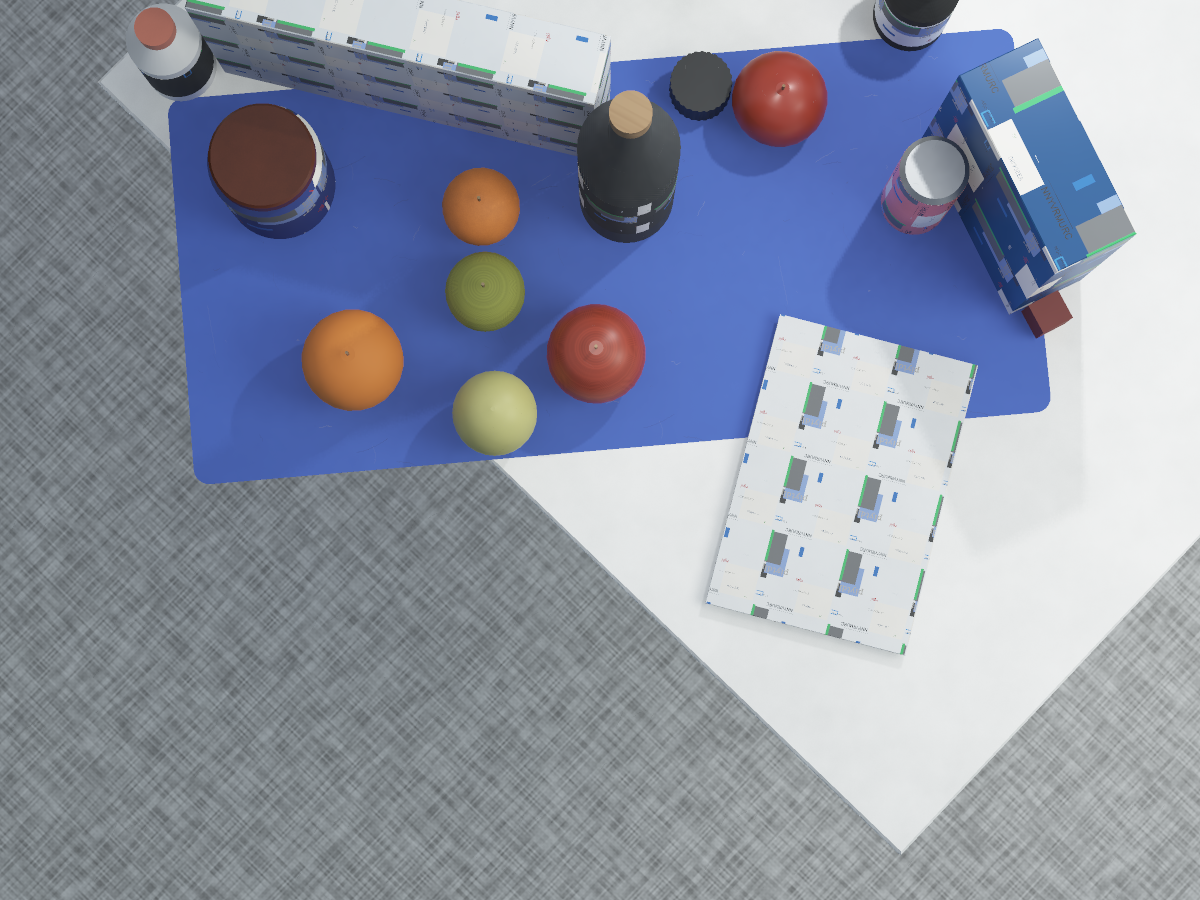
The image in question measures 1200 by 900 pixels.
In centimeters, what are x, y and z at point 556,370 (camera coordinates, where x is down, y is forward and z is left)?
(-6.2, 192.9, 3.4)

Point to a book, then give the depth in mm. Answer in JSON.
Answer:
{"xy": [842, 484], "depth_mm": 1964}

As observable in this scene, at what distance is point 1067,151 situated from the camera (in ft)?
5.847

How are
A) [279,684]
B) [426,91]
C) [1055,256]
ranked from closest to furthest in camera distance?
[1055,256] → [426,91] → [279,684]

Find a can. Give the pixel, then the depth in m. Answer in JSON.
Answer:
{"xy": [924, 185], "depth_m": 1.860}

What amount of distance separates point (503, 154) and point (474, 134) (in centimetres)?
2.9

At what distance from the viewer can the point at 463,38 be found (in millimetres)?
1807

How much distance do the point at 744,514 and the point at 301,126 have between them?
0.460 meters

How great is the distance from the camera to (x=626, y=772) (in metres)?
2.599

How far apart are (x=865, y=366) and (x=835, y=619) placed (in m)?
0.203

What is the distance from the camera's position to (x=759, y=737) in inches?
102.45

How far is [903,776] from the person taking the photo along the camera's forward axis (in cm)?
195.4

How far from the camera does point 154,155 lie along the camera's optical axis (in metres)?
2.659

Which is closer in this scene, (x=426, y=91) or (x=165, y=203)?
(x=426, y=91)

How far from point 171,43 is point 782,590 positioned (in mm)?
636

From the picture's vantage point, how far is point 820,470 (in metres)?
1.965

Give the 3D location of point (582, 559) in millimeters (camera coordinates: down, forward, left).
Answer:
(116, 2619, 19)

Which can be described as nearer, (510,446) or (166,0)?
(510,446)

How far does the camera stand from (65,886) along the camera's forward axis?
258.9 cm
